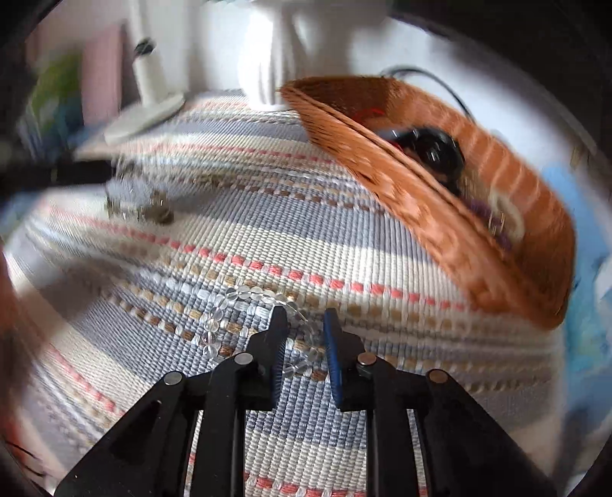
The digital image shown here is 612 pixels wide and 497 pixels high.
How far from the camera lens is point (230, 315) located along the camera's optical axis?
132 millimetres

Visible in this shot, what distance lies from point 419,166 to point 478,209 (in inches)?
3.20

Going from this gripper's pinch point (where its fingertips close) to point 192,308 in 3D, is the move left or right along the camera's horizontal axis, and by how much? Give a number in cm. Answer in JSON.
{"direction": "left", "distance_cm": 7.1}

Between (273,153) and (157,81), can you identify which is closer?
(273,153)

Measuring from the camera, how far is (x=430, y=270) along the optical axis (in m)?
0.153

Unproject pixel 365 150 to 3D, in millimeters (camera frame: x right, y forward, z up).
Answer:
(37, 132, 64)

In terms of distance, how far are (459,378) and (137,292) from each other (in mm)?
223

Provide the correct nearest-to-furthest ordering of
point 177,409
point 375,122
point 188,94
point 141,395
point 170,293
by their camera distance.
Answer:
point 177,409
point 141,395
point 170,293
point 375,122
point 188,94

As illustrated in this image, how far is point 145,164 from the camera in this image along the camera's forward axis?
0.216 metres

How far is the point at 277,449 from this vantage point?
9.1cm

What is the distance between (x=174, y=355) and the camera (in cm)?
11.6

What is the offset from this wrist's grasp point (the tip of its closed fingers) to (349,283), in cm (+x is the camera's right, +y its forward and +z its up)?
(2.7, 1.7, 1.8)

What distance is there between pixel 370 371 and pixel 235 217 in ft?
0.470

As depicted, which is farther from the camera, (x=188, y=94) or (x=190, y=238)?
(x=188, y=94)

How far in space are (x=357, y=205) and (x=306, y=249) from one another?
59 millimetres

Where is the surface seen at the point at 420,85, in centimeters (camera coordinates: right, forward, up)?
(18.3, 26.8, 26.8)

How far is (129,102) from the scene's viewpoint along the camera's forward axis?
333 mm

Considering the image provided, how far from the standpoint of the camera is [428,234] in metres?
0.144

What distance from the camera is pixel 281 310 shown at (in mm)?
118

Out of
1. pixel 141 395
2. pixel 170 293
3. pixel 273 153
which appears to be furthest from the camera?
pixel 273 153

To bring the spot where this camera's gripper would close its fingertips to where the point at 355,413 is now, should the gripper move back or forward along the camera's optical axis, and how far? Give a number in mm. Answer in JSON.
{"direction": "back", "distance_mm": 26}

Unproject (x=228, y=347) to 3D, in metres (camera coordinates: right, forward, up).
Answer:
(-0.043, 0.122, -0.052)

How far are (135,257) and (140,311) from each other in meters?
0.048

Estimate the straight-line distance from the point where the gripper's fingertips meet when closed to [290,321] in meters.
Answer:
0.010

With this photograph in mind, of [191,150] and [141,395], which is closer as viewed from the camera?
[141,395]

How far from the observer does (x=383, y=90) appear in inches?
9.31

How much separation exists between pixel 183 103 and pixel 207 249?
0.311 metres
